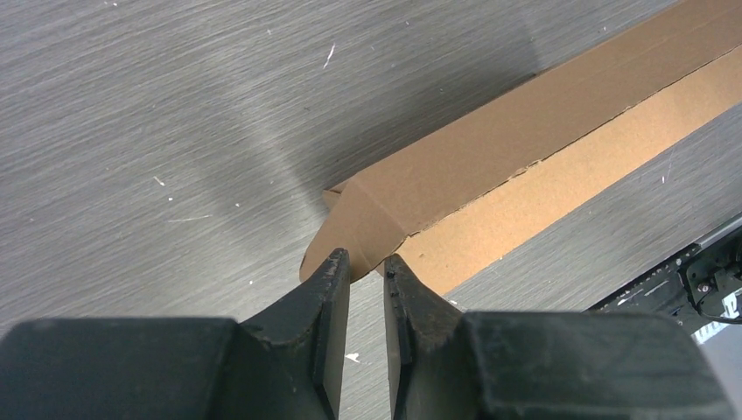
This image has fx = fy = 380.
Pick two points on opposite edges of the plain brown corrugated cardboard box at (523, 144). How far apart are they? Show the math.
Physical span ≈ 7.5 cm
Endpoints: (499, 98), (562, 216)
Span in pixels = √((562 - 499)² + (216 - 98)²) = 134 px
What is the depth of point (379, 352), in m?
0.391
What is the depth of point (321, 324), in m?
0.076
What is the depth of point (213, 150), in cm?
33.2
